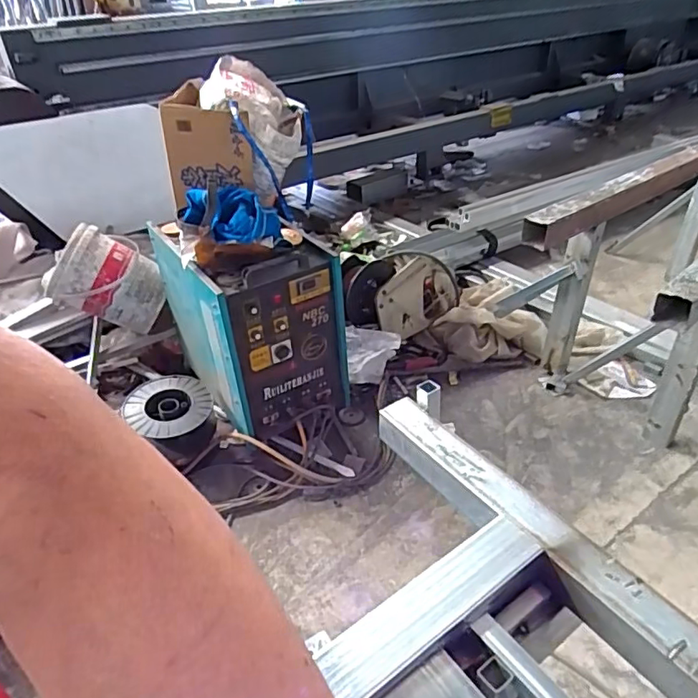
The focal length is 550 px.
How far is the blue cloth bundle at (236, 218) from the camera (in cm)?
141.6
